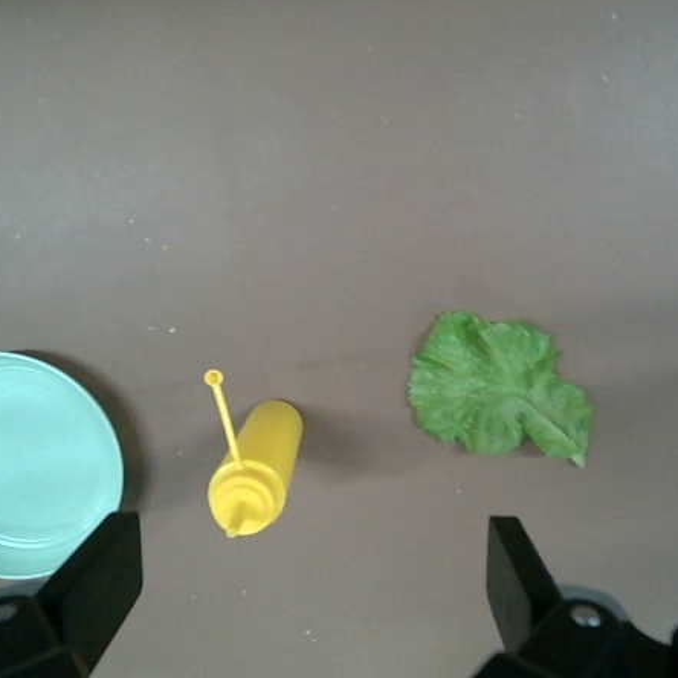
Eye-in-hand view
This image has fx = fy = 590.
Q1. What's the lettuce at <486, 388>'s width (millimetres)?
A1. 145 mm.

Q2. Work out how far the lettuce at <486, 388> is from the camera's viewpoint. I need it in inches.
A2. 18.9 in.

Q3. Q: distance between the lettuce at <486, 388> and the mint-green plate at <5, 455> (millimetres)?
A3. 416 mm.

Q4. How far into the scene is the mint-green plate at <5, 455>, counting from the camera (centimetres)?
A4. 50.9 cm.

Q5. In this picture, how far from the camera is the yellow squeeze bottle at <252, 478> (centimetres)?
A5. 35.3 cm.

